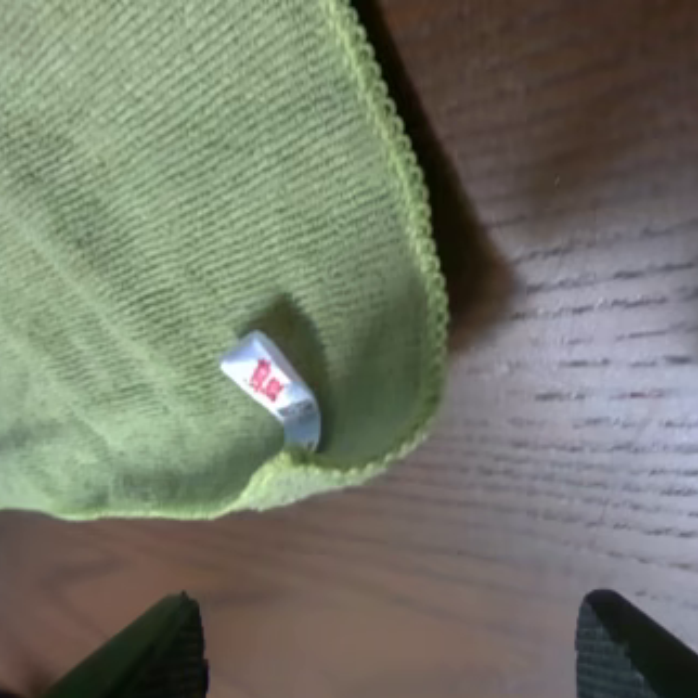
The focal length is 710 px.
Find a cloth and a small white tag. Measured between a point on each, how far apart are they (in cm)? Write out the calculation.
Cloth: at (57, 187), depth ≈ 16.1 cm
Small white tag: at (254, 365), depth ≈ 14.7 cm
Difference in the image plane ≈ 6.3 cm
Depth difference = 16.1 − 14.7 = 1.4 cm
Straight-line distance = √(difference in the image plane² + depth difference²) = √(6.3² + 1.4²) = 6.5 cm
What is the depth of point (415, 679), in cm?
20.2
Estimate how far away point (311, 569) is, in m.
0.20
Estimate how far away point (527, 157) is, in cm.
10.4
